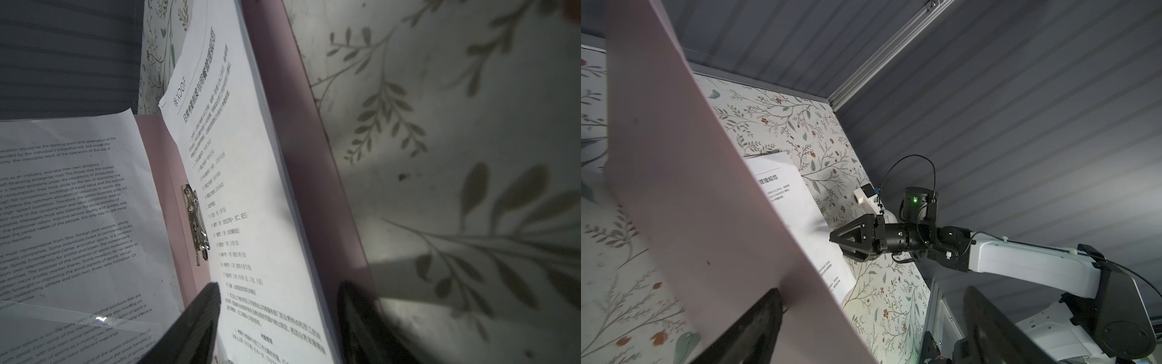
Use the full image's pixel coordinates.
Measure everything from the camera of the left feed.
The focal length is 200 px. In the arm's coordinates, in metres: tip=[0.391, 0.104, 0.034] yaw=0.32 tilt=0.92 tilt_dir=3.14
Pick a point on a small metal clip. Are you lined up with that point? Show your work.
Small metal clip: pixel (196, 220)
Spot straight below the gripper: (307, 275)
Gap right in the image ≈ -0.190 m
Gap up in the image ≈ -0.035 m, ignoring height (the point only appears above the landing spot because of the viewpoint)
Image right, in the arm's axes = (cos(yaw), sin(yaw)) = (cos(0.32), sin(0.32)) = (0.949, 0.315)
Image up, in the arm's axes = (-sin(yaw), cos(yaw)) = (-0.315, 0.949)
Move = gap right × image right + gap up × image up = -0.190 × (0.949, 0.315) + (-0.035) × (-0.315, 0.949) = (-0.169, -0.093) m
Target = tip + move = (0.391, 0.104) + (-0.169, -0.093) = (0.222, 0.011) m
Distance to move = √((-0.169)² + (-0.093)²) = 0.193 m
Lined up (within 0.02 m)? 0.193 ≥ 0.02, so no
